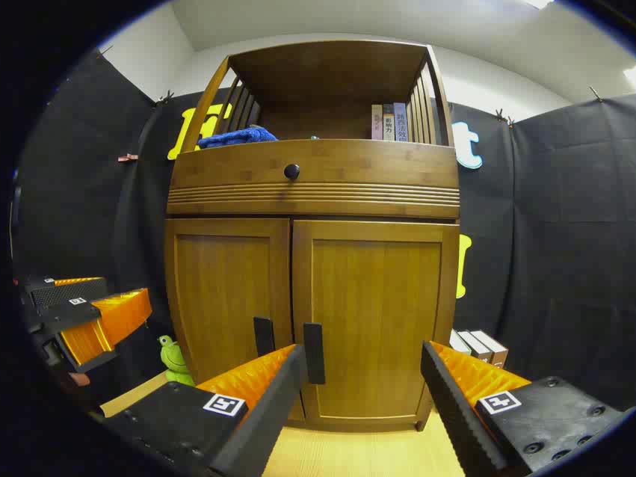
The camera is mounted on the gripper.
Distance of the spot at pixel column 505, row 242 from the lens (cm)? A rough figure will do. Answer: 87 cm
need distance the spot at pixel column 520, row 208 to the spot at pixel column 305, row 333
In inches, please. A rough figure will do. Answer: 46 in
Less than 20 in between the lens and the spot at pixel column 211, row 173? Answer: Yes
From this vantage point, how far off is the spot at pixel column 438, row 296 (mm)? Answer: 344 mm
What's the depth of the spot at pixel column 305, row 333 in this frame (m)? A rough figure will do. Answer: 0.36 m
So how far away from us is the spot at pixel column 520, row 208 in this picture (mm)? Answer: 838 mm
